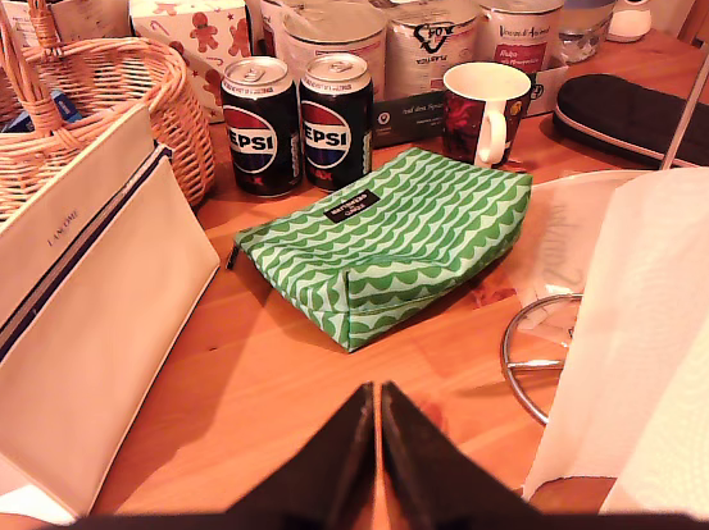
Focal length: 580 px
In this picture, how far from the camera is pixel column 619, row 23?
804 millimeters
Along the viewing direction, how far away is pixel column 576, row 261?
449 millimeters
distance pixel column 196, row 365 and pixel column 572, row 95
485 millimeters
